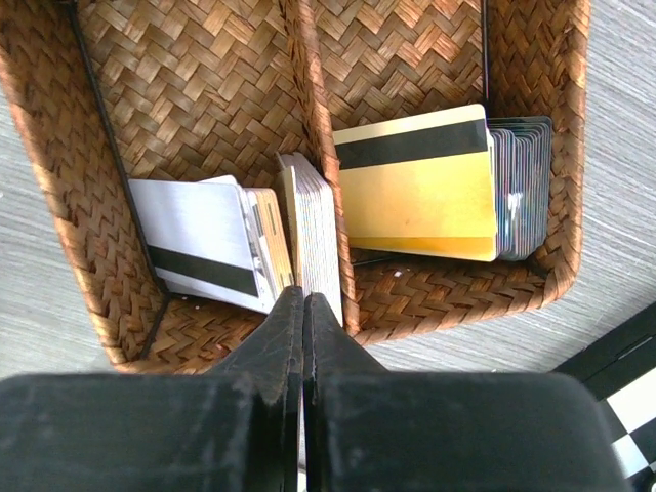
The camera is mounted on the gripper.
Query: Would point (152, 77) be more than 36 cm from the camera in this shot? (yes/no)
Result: No
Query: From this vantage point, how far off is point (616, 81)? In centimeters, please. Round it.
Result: Close to 24 cm.
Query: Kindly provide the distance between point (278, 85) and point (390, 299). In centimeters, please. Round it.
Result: About 11 cm apart.
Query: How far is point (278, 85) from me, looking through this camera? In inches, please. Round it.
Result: Around 8 in.
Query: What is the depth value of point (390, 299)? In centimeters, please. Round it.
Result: 20 cm from the camera.
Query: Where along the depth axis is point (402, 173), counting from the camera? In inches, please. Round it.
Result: Around 8 in.
